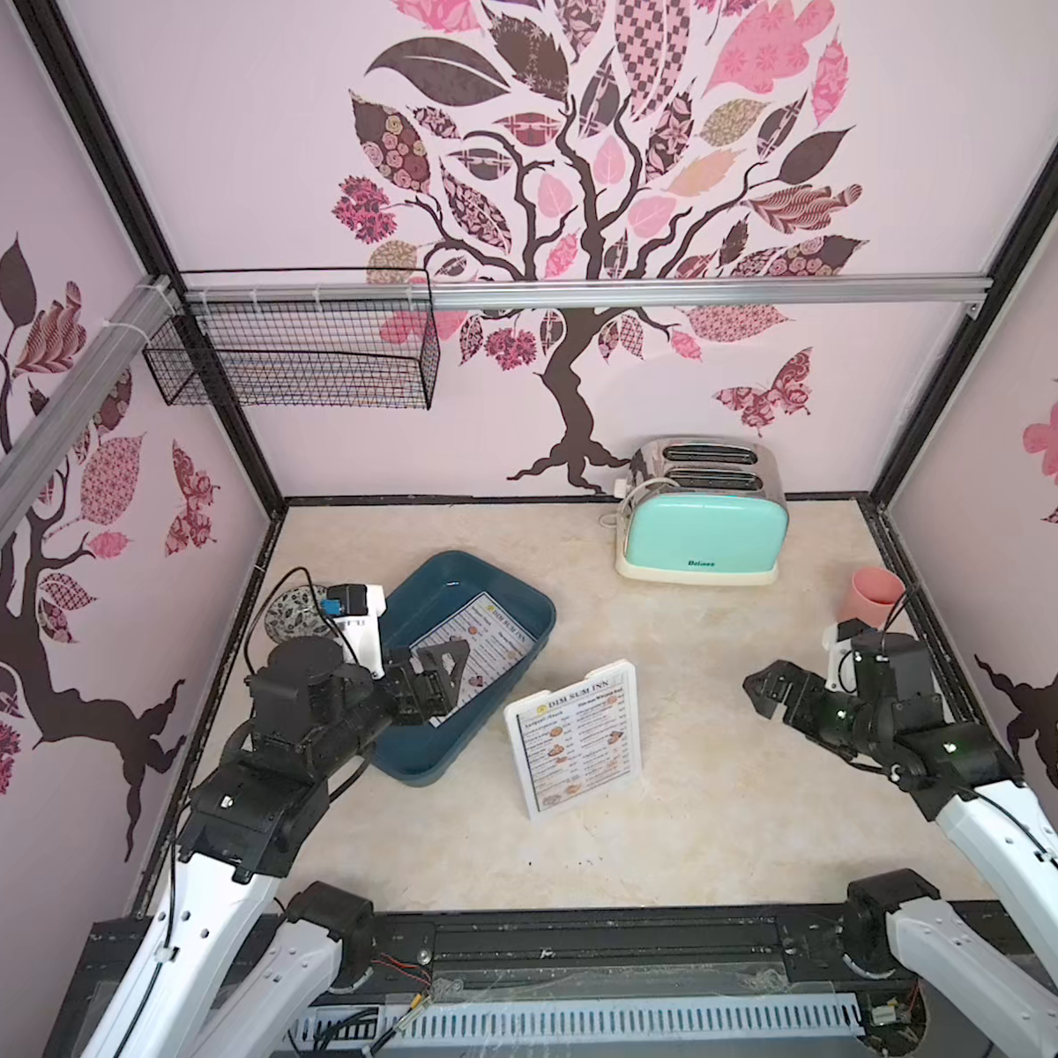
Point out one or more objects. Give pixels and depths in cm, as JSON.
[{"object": "clear acrylic menu holder", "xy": [581, 741], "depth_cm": 80.3}, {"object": "old menu sheet", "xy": [576, 743], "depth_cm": 80.3}, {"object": "black wire basket", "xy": [368, 337], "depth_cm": 96.4}, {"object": "mint green toaster", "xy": [698, 509], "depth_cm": 99.4}]
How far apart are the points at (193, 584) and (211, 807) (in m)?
0.645
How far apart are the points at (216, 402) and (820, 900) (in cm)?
114.2
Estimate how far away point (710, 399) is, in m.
1.136
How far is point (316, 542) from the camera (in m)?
1.174
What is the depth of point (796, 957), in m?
0.747
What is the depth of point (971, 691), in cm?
102.8
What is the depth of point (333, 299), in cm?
92.2
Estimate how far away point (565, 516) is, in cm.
122.9
